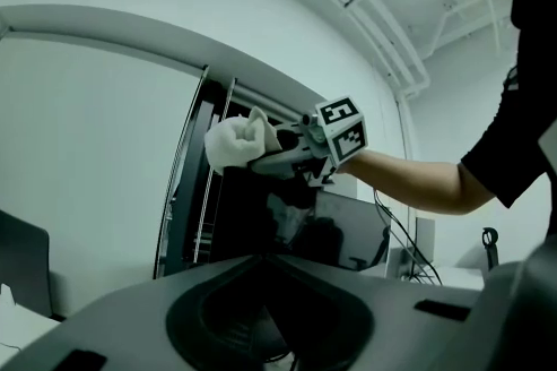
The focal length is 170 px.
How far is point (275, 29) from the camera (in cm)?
74.1
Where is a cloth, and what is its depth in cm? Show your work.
Location: (233, 139)
Edges: (228, 118), (249, 161)
Span in the image = sqrt((249 - 228)**2 + (161 - 118)**2) = 48 px
Real span ~ 6.9 cm
Depth = focal length * real span / span in the image = 170 * 6.9 / 48 = 24.4 cm
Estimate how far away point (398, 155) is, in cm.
129.5
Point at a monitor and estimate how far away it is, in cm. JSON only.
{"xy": [354, 227], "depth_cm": 39.1}
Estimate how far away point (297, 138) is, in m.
0.284
